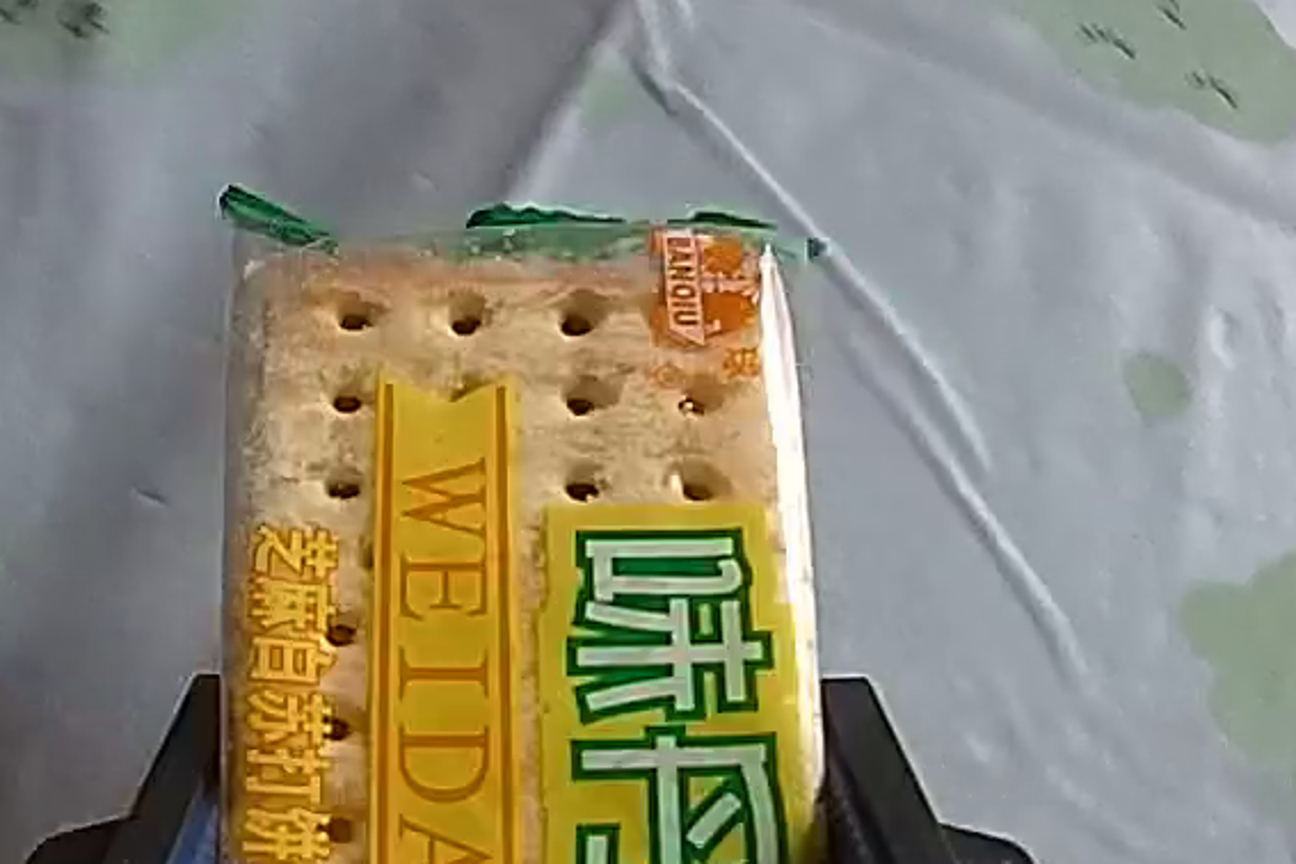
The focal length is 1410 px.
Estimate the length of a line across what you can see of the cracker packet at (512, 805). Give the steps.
Real size ≈ 4.5 cm
Edge pixels: (224, 799), (813, 813)
Size in pixels = sqrt((813 - 224)^2 + (813 - 799)^2) = 589 px
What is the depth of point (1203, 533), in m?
0.184
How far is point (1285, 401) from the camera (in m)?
0.195
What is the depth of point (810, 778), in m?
0.103
